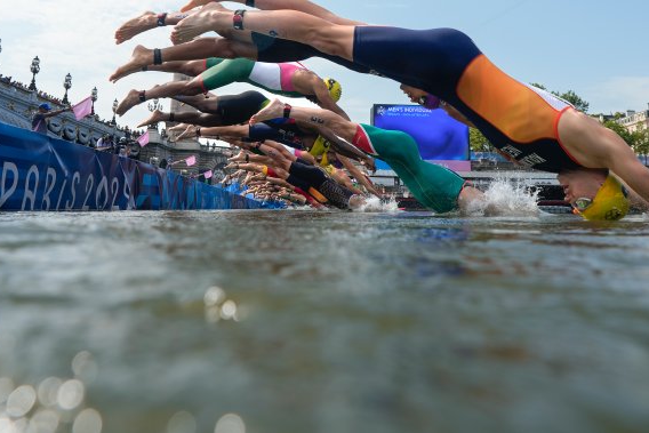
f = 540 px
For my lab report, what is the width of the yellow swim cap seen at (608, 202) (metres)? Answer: 0.20 m
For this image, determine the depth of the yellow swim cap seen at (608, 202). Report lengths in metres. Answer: 2.22 m
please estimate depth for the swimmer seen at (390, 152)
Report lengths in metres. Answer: 2.90 m
